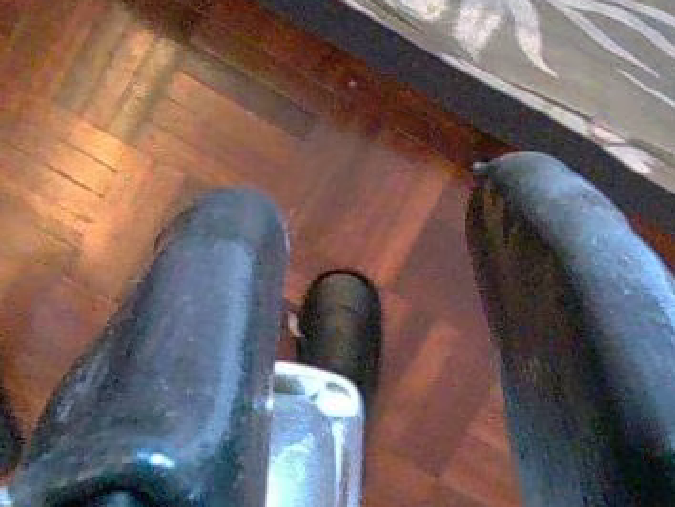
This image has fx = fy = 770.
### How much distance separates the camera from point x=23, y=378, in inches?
26.7

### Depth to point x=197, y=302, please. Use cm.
6.7

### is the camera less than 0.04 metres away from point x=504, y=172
no

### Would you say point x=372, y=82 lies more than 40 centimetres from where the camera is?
yes

